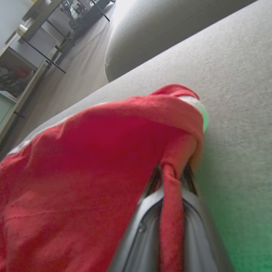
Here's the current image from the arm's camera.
depth at the spot at (x=249, y=223)	10.6 cm
the spot at (x=23, y=82) range from camera	237.9 cm
est. distance the spot at (x=249, y=223) to the spot at (x=96, y=39)	226.5 cm
closer to camera (the spot at (x=96, y=39) vs the spot at (x=198, y=90))	The spot at (x=198, y=90)
the spot at (x=246, y=155) depth estimate	12.5 cm
